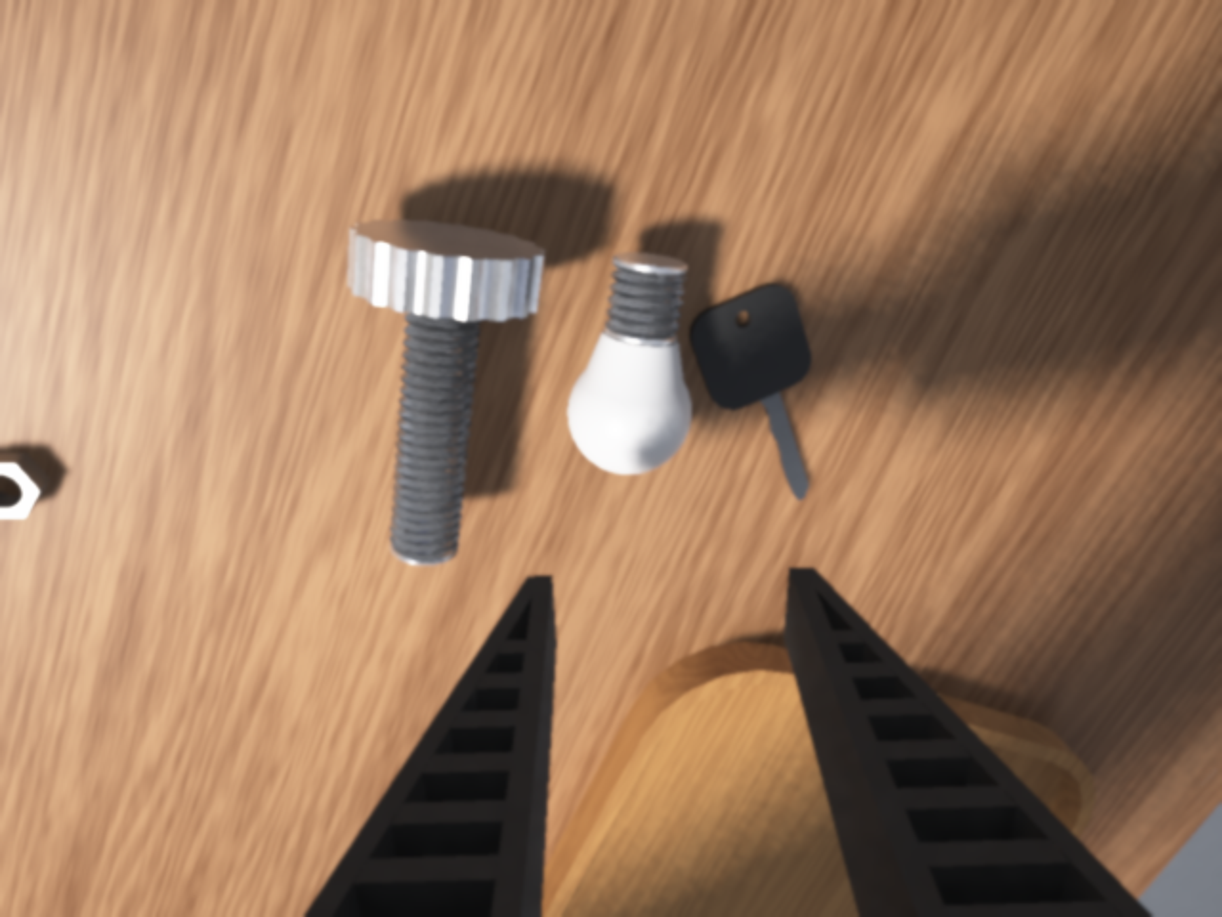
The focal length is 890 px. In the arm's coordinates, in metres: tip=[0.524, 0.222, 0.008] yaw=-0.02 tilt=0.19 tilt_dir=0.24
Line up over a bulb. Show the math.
Bulb: at (634, 371)
Going straight down, the gripper lands at: (605, 463)
Gap right in the picture ~ 0.003 m
Gap up in the picture ~ 0.031 m
Picture right, in the arm's axes = (cos(yaw), sin(yaw)) = (cos(-0.02), sin(-0.02)) = (1.000, -0.020)
Picture up, in the arm's axes = (-sin(yaw), cos(yaw)) = (0.020, 1.000)
Move = gap right * picture right + gap up * picture up = 0.003 * (1.000, -0.020) + 0.031 * (0.020, 1.000) = (0.004, 0.031) m
New position = tip + move = (0.524, 0.222) + (0.004, 0.031) = (0.528, 0.253) m
Distance to move = sqrt(0.004**2 + 0.031**2) = 0.031 m
Lined up to begin with (within 0.02 m)? 0.031 >= 0.02, so no
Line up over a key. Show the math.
Key: at (757, 362)
Going straight down, the gripper lands at: (605, 463)
Gap right in the picture ~ 0.039 m
Gap up in the picture ~ 0.024 m
Picture right, in the arm's axes = (cos(yaw), sin(yaw)) = (cos(-0.02), sin(-0.02)) = (1.000, -0.020)
Picture up, in the arm's axes = (-sin(yaw), cos(yaw)) = (0.020, 1.000)
Move = gap right * picture right + gap up * picture up = 0.039 * (1.000, -0.020) + 0.024 * (0.020, 1.000) = (0.039, 0.023) m
New position = tip + move = (0.524, 0.222) + (0.039, 0.023) = (0.563, 0.245) m
Distance to move = sqrt(0.039**2 + 0.023**2) = 0.045 m
Lined up to begin with (within 0.02 m)? 0.045 >= 0.02, so no
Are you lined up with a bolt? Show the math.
Bolt: at (438, 356)
Going straight down, the gripper lands at: (605, 463)
Gap right in the picture ~ -0.038 m
Gap up in the picture ~ 0.038 m
Picture right, in the arm's axes = (cos(yaw), sin(yaw)) = (cos(-0.02), sin(-0.02)) = (1.000, -0.020)
Picture up, in the arm's axes = (-sin(yaw), cos(yaw)) = (0.020, 1.000)
Move = gap right * picture right + gap up * picture up = -0.038 * (1.000, -0.020) + 0.038 * (0.020, 1.000) = (-0.037, 0.039) m
New position = tip + move = (0.524, 0.222) + (-0.037, 0.039) = (0.487, 0.261) m
Distance to move = sqrt((-0.037)**2 + 0.039**2) = 0.054 m
Lined up (within 0.02 m)? 0.054 >= 0.02, so no
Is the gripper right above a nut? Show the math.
Nut: at (27, 480)
Going straight down, the gripper lands at: (605, 463)
Gap right in the picture ~ -0.128 m
Gap up in the picture ~ 0.013 m
Picture right, in the arm's axes = (cos(yaw), sin(yaw)) = (cos(-0.02), sin(-0.02)) = (1.000, -0.020)
Picture up, in the arm's axes = (-sin(yaw), cos(yaw)) = (0.020, 1.000)
Move = gap right * picture right + gap up * picture up = -0.128 * (1.000, -0.020) + 0.013 * (0.020, 1.000) = (-0.128, 0.016) m
New position = tip + move = (0.524, 0.222) + (-0.128, 0.016) = (0.396, 0.238) m
Distance to move = sqrt((-0.128)**2 + 0.016**2) = 0.129 m
Lined up (within 0.02 m)? 0.129 >= 0.02, so no
